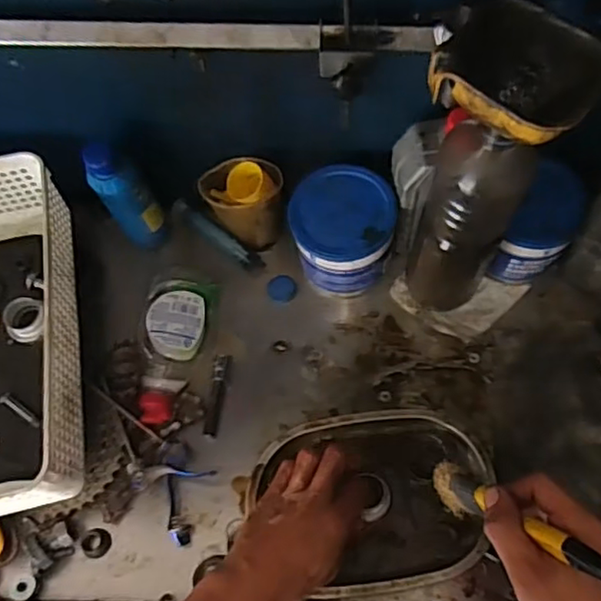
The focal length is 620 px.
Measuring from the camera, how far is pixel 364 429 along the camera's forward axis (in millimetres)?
582

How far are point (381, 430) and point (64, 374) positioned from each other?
290 millimetres

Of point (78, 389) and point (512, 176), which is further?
point (78, 389)

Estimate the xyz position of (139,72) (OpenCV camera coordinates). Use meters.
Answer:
(-0.150, -0.214, 0.608)

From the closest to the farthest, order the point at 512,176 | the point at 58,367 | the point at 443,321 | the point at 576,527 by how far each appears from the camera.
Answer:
the point at 576,527 → the point at 512,176 → the point at 58,367 → the point at 443,321

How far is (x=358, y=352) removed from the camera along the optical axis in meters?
0.640

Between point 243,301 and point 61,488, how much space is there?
26.5 centimetres

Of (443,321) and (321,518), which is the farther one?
(443,321)

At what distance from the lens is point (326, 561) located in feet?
1.550

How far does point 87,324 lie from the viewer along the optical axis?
0.673m

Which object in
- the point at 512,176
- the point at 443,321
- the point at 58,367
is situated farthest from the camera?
the point at 443,321

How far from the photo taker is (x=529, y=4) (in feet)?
1.274

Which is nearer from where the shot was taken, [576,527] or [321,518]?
[576,527]

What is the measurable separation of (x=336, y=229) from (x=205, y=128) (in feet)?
0.561

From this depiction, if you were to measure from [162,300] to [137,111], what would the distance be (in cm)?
18.8

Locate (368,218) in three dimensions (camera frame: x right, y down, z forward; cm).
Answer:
(6.6, -7.7, 59.0)

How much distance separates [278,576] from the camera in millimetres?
463

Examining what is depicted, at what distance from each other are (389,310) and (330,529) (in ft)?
0.828

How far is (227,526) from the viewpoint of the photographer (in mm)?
573

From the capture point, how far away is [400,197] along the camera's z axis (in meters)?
0.590

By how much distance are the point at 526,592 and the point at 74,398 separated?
0.408m

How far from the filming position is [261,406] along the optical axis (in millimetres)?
624

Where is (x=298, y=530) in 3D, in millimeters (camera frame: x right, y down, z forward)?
(-1, 184, 484)
